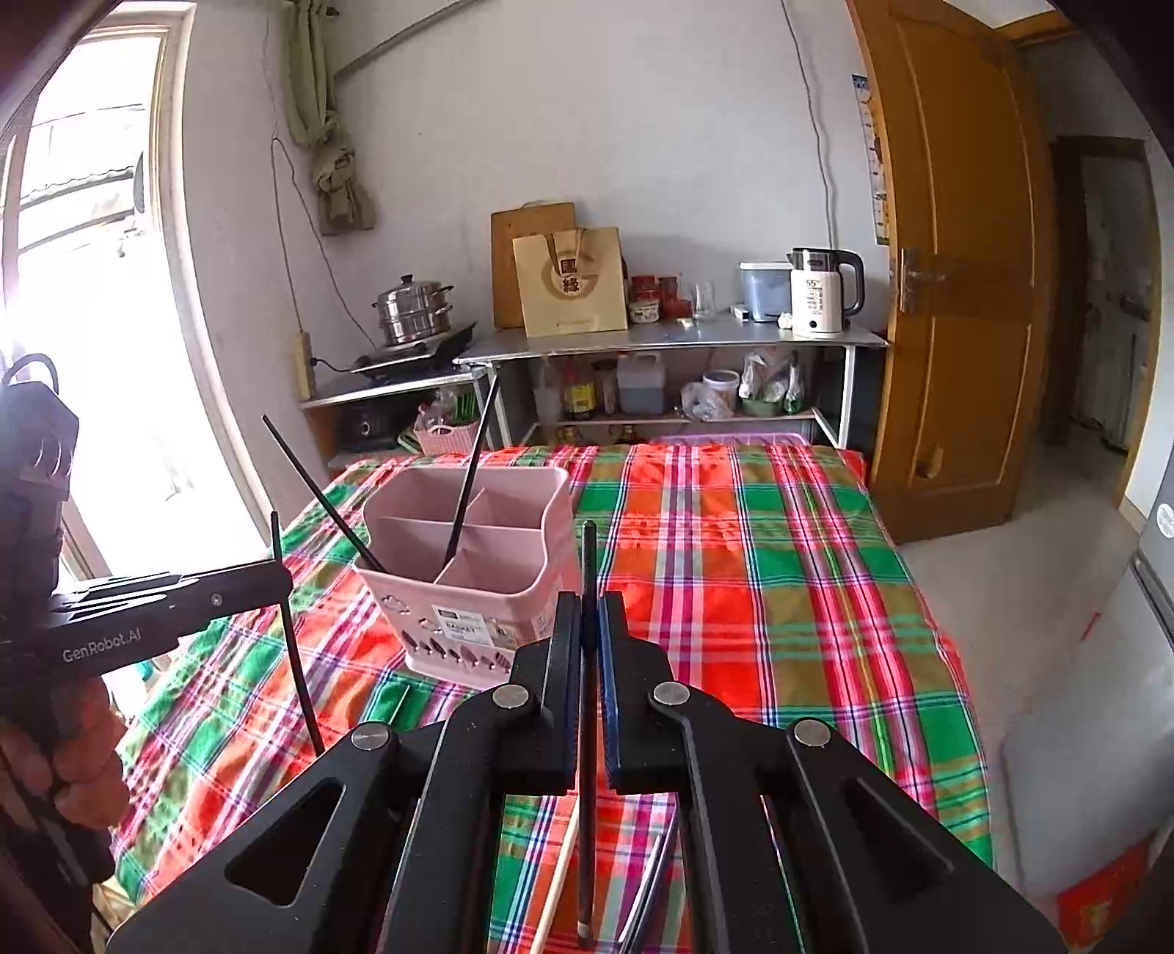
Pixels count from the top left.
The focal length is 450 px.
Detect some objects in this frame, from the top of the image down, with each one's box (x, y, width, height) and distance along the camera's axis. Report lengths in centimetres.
1. wooden cutting board: [491, 203, 85, 125]; 137.0 cm
2. beige paper bag: [514, 227, 113, 111]; 122.5 cm
3. electric kettle: [788, 248, 77, 90]; 96.9 cm
4. clear plastic container: [740, 261, 52, 61]; 117.3 cm
5. clear plastic container: [616, 352, 50, 64]; 147.0 cm
6. clear plastic container: [534, 357, 29, 69]; 153.0 cm
7. clear plastic container: [591, 358, 28, 58]; 150.7 cm
8. clear plastic container: [703, 370, 38, 42]; 142.2 cm
9. pink plastic basket: [415, 422, 63, 34]; 133.9 cm
10. pink plastic basket: [357, 466, 224, 224]; 27.6 cm

